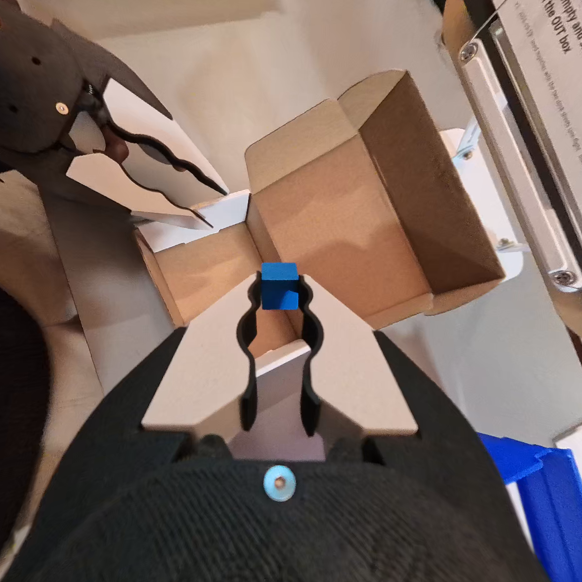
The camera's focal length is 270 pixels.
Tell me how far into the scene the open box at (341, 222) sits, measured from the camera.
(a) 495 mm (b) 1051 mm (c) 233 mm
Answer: c
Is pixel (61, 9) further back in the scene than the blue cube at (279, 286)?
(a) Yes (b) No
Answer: a
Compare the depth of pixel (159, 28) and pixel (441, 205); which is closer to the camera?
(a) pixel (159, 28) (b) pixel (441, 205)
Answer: b
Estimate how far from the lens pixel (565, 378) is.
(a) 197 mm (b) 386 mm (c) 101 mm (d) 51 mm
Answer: b
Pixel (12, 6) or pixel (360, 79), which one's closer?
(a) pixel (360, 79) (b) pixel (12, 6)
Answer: b
